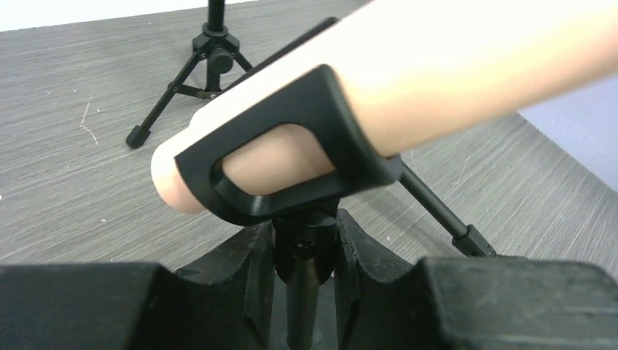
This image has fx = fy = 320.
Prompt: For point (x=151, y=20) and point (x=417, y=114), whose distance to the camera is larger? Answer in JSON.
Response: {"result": "point (x=151, y=20)"}

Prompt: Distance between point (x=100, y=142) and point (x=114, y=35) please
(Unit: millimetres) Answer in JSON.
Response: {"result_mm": 166}

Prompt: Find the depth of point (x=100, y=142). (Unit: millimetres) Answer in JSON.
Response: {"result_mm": 288}

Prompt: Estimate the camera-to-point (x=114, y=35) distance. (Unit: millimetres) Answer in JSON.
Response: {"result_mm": 372}

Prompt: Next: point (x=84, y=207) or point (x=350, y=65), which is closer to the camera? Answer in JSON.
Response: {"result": "point (x=350, y=65)"}

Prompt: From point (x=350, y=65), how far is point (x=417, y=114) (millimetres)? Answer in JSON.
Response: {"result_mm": 17}

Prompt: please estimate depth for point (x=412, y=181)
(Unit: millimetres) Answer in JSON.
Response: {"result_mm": 291}

